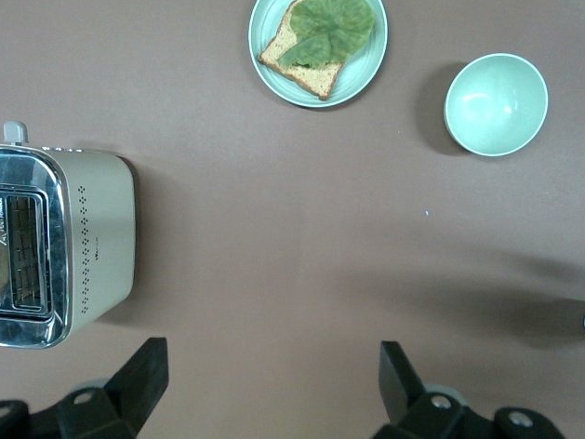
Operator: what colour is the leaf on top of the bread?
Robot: the leaf is green.
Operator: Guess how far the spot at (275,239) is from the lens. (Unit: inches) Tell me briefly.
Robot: About 23.0 inches.
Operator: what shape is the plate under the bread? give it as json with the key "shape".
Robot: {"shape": "round"}
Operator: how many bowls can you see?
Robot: there is one bowl.
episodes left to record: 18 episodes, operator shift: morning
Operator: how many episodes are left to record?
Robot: there are 18 episodes left to record.
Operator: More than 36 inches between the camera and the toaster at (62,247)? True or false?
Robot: false
